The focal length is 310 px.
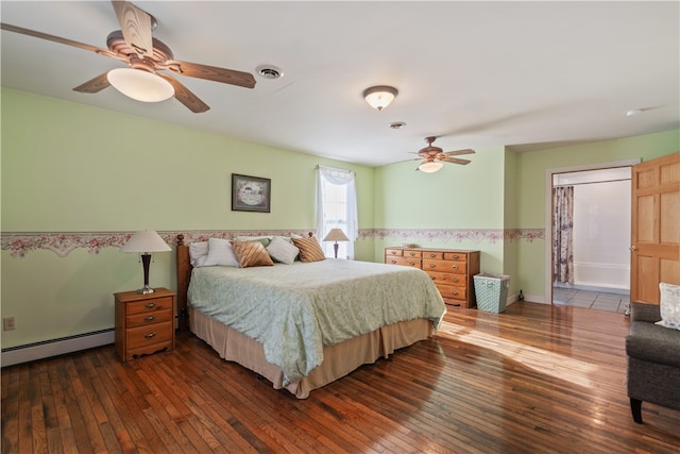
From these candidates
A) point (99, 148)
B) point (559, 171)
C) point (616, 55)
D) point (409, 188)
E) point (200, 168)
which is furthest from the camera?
point (409, 188)

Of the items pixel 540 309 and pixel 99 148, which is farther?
pixel 540 309

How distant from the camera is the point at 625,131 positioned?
3799 millimetres

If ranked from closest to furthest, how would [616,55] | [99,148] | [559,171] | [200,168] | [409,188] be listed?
[616,55] < [99,148] < [200,168] < [559,171] < [409,188]

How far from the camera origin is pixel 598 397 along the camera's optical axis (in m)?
2.18

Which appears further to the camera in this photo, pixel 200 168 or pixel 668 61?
pixel 200 168

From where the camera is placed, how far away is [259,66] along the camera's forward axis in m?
2.26

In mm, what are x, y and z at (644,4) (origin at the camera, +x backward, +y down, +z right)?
(-1626, -1163, 1594)

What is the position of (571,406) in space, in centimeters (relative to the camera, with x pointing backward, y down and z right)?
(-207, 120, 154)

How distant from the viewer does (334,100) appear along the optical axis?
2.85m

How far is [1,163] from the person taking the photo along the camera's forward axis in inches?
103

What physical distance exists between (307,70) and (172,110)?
166 cm

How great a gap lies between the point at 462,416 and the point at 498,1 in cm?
239

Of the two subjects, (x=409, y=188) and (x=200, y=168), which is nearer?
(x=200, y=168)

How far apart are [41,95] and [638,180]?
21.3ft

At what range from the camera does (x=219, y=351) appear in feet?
9.50

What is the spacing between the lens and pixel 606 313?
433 centimetres

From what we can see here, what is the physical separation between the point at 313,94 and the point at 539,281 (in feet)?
14.7

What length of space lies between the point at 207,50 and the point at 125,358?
2.63m

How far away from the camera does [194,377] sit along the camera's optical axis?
2.47 meters

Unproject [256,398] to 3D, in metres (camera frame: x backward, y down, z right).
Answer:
(-2.18, 1.20, -0.59)

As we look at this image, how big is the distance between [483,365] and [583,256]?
5.09 meters

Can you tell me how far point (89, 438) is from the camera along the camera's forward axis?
1768mm
